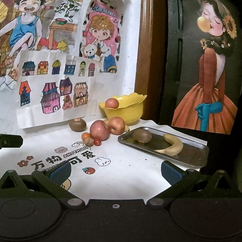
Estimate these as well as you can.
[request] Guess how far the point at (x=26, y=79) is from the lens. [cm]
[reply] 36 centimeters
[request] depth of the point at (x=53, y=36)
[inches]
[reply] 15 inches
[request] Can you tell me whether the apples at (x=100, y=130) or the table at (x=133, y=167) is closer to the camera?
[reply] the table
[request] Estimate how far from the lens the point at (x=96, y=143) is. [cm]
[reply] 43 centimeters
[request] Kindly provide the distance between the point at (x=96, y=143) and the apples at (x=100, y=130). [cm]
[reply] 4 centimeters
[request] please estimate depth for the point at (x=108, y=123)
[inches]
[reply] 21 inches
